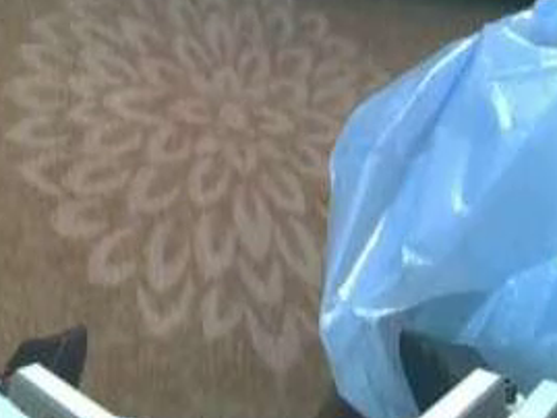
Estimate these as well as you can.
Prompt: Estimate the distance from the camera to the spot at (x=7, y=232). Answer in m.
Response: It's about 0.525 meters away.

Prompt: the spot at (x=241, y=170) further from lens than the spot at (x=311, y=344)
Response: yes

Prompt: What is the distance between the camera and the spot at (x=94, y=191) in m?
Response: 0.577 meters, roughly.

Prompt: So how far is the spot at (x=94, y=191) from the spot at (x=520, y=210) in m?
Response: Looks like 0.437 meters.

